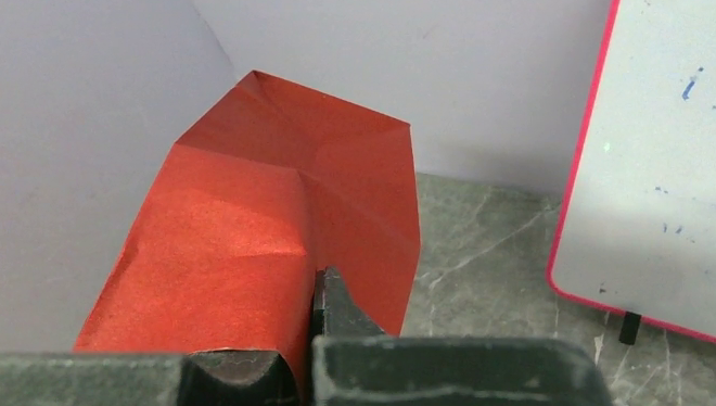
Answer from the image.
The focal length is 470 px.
nearer to lens (point column 206, row 229 / point column 303, row 59): point column 206, row 229
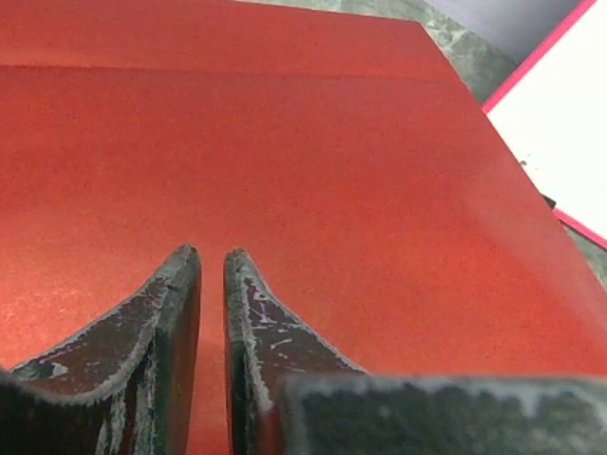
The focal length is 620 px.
nearer to lens (point column 469, row 97 / point column 496, row 293): point column 496, row 293
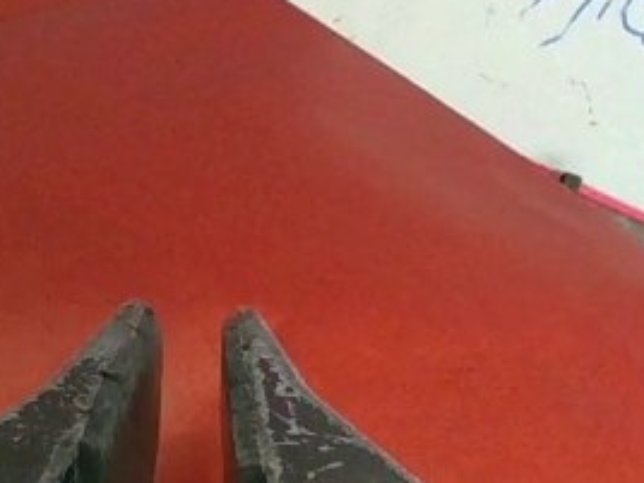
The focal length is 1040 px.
nearer to lens (point column 104, row 284 / point column 599, row 169): point column 104, row 284
